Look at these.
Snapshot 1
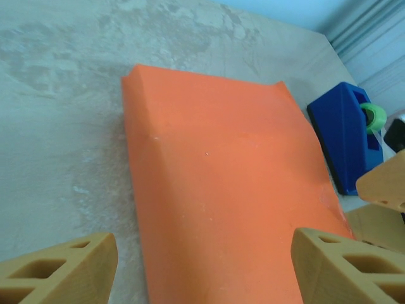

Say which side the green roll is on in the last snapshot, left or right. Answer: right
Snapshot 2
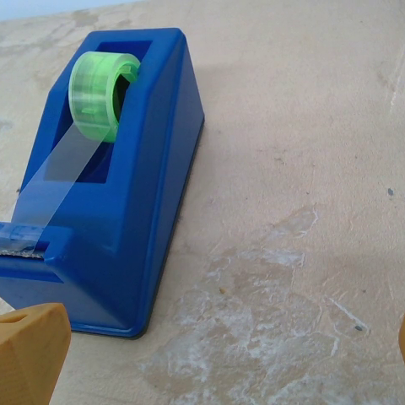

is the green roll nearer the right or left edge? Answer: left
